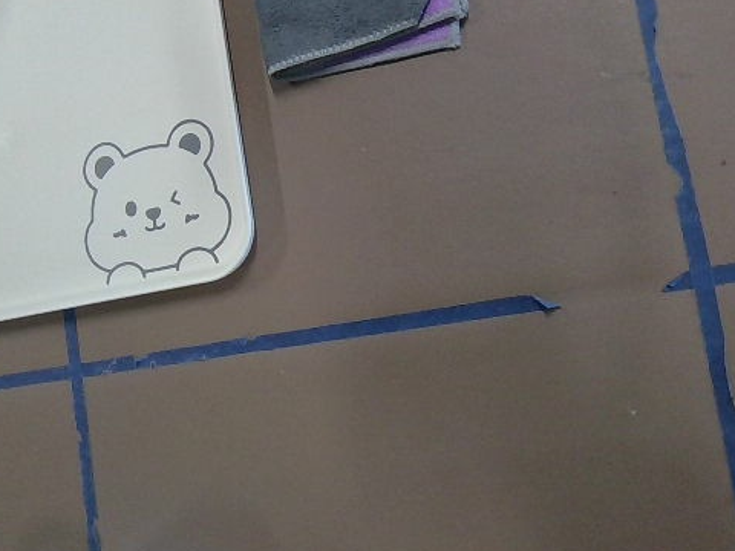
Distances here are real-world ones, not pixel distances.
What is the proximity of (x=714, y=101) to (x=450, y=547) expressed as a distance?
0.282 meters

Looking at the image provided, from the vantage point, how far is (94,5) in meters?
0.486

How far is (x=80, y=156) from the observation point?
485mm

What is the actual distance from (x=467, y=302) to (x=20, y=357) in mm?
318

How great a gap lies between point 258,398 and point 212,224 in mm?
116

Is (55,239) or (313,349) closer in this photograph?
(313,349)

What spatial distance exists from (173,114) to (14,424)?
0.814ft

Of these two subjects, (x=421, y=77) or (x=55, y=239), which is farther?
(x=55, y=239)

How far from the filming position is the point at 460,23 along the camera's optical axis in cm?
41.8

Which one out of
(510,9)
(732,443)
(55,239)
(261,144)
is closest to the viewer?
(732,443)

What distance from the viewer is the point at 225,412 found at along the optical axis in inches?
17.72

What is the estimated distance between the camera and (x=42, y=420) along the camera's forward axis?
48.7 centimetres

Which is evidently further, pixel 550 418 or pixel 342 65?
pixel 342 65

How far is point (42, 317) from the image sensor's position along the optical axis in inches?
19.26

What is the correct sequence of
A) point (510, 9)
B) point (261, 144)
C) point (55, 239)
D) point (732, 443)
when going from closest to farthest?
point (732, 443) < point (510, 9) < point (261, 144) < point (55, 239)

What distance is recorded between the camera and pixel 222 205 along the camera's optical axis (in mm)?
453

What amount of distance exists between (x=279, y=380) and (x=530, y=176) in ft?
0.636

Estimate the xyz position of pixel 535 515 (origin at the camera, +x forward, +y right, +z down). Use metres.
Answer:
(0.399, 0.091, 0.131)

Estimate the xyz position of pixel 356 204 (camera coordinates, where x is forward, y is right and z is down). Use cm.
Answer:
(43.2, -0.7, -4.4)

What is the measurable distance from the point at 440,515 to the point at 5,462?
310 mm

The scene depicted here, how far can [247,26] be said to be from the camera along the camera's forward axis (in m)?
0.455

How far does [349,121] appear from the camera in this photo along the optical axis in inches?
17.10

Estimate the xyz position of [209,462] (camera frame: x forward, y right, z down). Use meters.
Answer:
(0.452, -0.102, 0.120)
